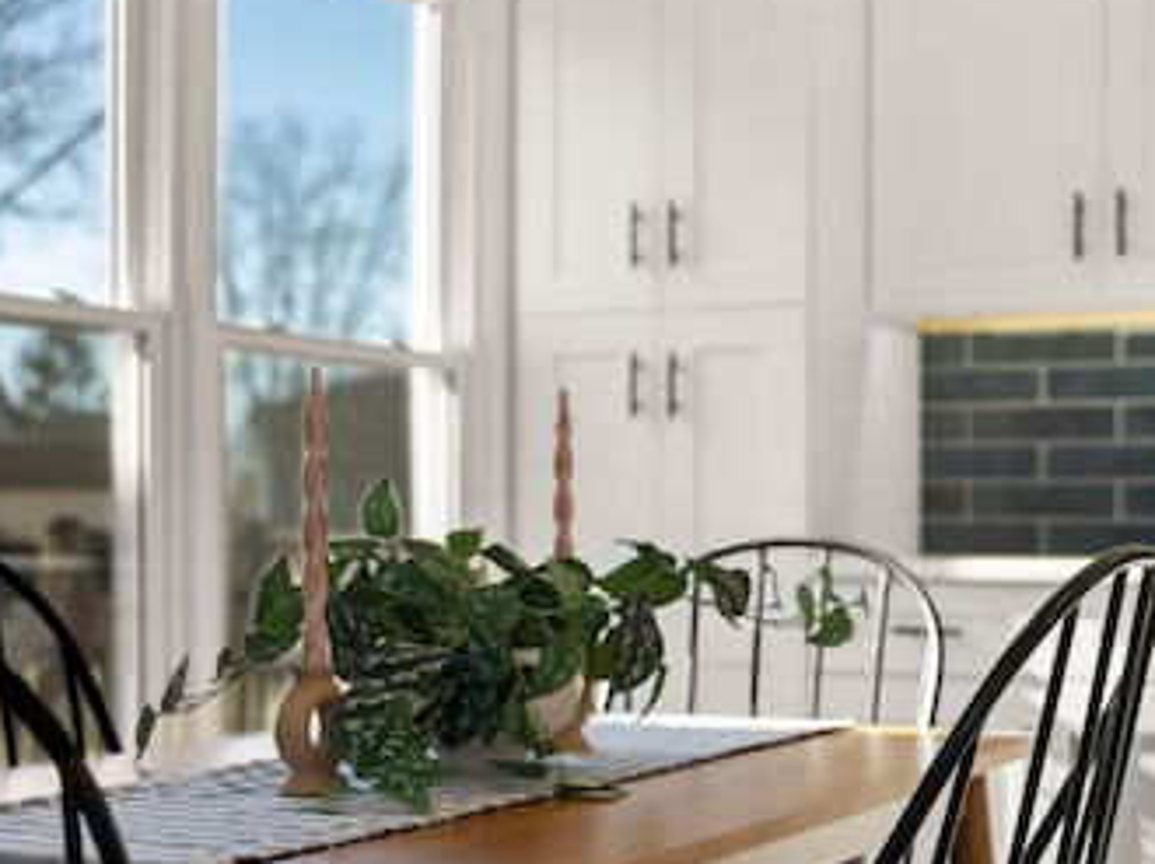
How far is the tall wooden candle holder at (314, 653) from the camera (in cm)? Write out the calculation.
Opposite edges: (322, 372), (295, 796)
Actual span ≈ 36.8 cm
Apparent span = √((322 - 295)² + (796 - 372)²) = 425 px
Focal length ≈ 2330 px
Distance from the camera = focal length · actual span / apparent span = 2330 · 36.8 / 425 = 201.8 cm
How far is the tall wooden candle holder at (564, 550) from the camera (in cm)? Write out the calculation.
Opposite edges: (567, 390), (576, 751)
Actual span ≈ 37.3 cm
Apparent span = √((576 - 567)² + (751 - 390)²) = 361 px
Distance from the camera = focal length · actual span / apparent span = 2330 · 37.3 / 361 = 240.7 cm
